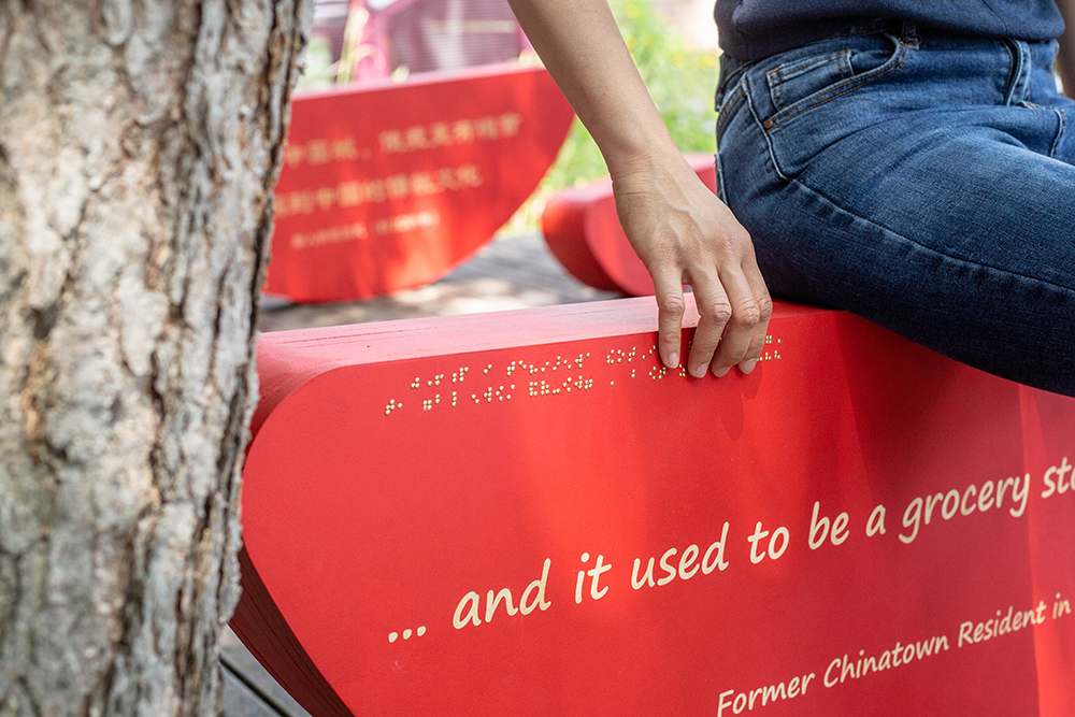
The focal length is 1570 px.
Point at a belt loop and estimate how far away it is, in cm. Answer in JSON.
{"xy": [1018, 72], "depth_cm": 123.3}
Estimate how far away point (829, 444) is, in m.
1.20
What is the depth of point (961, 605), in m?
1.28
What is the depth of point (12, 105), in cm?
81.5
